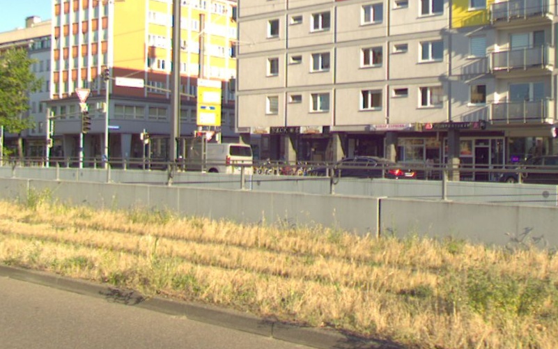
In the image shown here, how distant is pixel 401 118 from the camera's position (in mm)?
44000

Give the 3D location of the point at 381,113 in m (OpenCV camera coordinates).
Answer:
(6.69, -3.83, 44.98)

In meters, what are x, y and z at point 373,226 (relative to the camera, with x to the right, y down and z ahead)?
(1.43, 0.75, 10.52)

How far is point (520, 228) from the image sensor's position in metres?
9.03

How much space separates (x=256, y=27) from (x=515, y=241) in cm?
4501

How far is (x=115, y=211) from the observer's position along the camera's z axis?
14.2m

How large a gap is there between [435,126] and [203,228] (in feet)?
106

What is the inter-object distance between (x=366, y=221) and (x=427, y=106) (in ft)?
111

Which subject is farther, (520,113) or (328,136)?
(328,136)

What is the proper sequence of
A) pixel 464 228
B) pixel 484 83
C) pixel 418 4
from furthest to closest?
1. pixel 418 4
2. pixel 484 83
3. pixel 464 228

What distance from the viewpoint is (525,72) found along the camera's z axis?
38.3 metres

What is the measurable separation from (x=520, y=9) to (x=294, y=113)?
17.8 meters

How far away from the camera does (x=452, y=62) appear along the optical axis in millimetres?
41587

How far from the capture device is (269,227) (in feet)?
38.3

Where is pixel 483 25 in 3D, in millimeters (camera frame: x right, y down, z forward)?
(12007, -8490, 40130)

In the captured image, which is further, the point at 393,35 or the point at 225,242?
the point at 393,35

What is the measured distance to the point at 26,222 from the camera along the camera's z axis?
559 inches

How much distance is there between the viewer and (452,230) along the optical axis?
9.68 metres

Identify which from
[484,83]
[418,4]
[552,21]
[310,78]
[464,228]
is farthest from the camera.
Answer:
[310,78]

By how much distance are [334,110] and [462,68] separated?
970cm

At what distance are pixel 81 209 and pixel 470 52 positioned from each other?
31.0 metres

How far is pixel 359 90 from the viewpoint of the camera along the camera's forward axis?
46.1m

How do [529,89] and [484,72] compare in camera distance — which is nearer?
[484,72]
